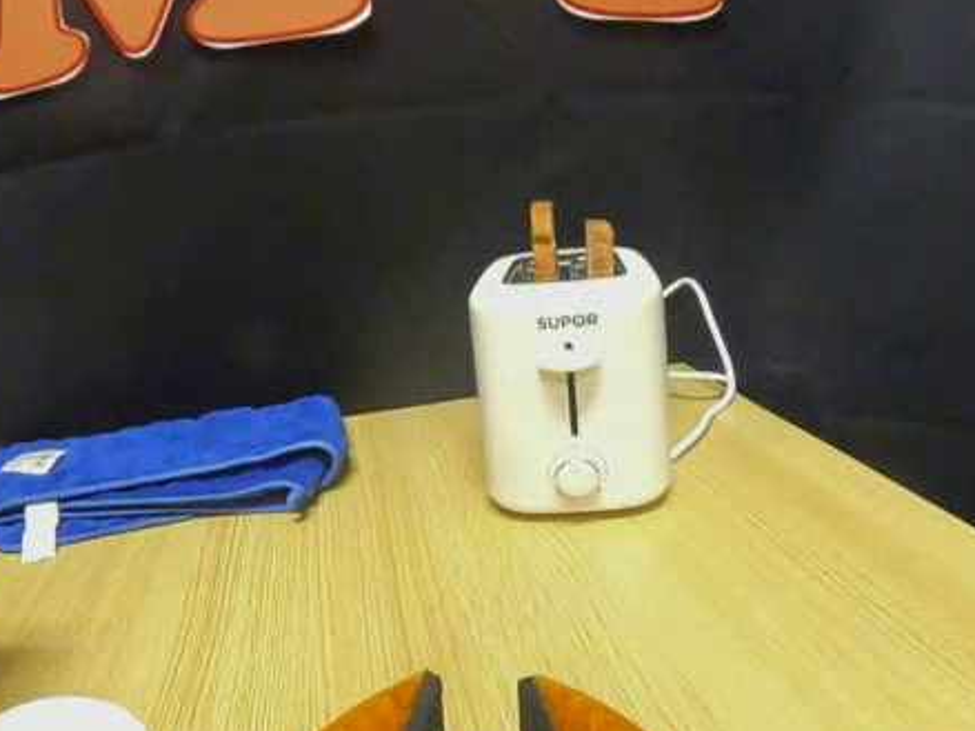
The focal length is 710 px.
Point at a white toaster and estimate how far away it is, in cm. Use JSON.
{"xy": [567, 332], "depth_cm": 43.5}
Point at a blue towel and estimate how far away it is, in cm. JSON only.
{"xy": [243, 458], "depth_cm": 57.0}
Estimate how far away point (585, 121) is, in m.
0.636
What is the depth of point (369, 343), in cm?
70.4
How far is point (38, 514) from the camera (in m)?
0.518
